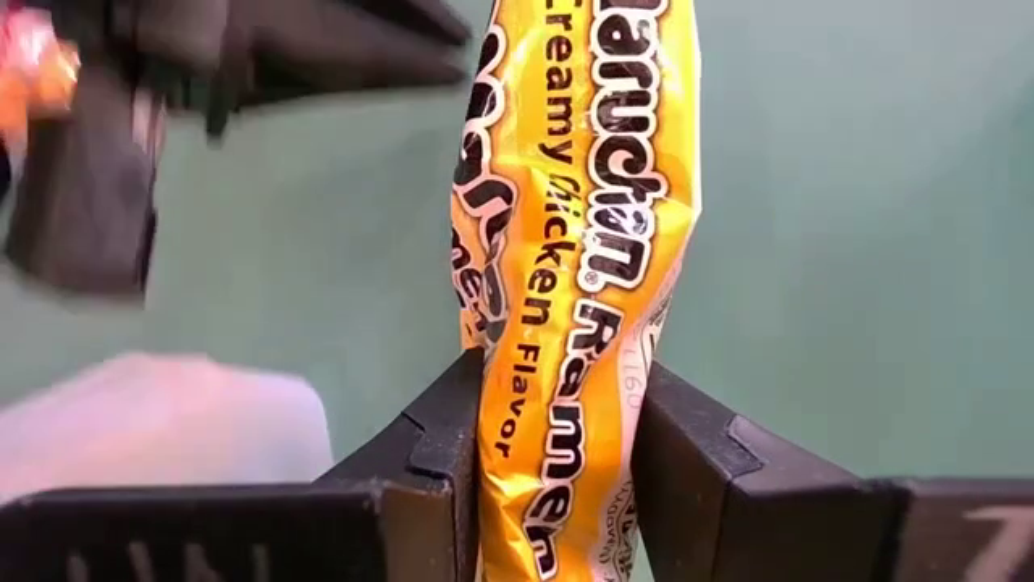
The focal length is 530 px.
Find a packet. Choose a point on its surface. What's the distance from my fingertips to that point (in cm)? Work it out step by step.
Where the fingertips would meet: pixel (565, 380), depth ≈ 10.9 cm
Packet: pixel (556, 461), depth ≈ 7.5 cm
Forward = object depth - fingertip depth = 7.5 - 10.9 = -3.4 cm
Right of the fingertips ≈ -0.5 cm
Down from the fingertips ≈ 0.6 cm
Straight-line distance = √(forward² + right² + down²) = √((-3.4)² + (-0.5)² + 0.6²) = 3.5 cm
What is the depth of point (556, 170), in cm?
7.9
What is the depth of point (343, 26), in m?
0.145
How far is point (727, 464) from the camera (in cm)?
6.5
